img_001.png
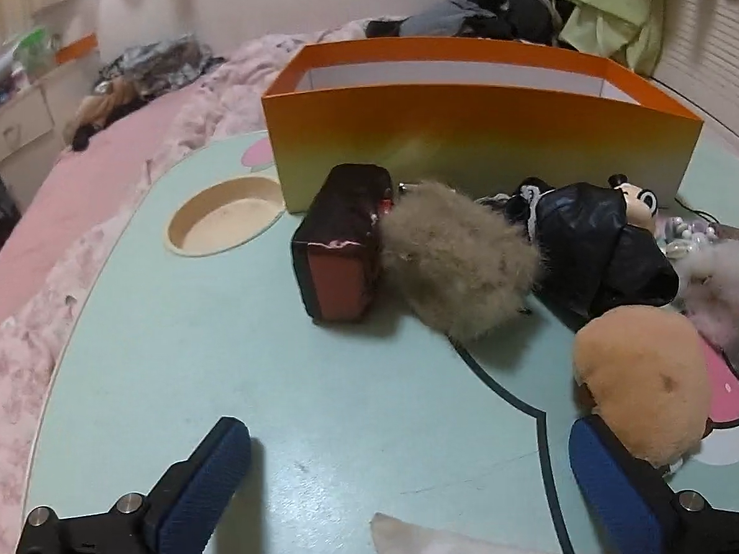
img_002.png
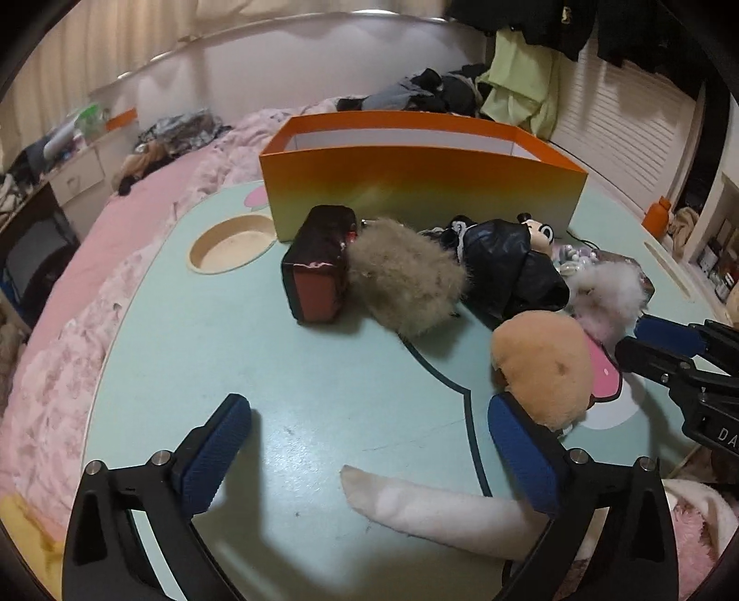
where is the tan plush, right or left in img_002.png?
right
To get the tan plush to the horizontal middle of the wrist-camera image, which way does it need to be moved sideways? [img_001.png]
left
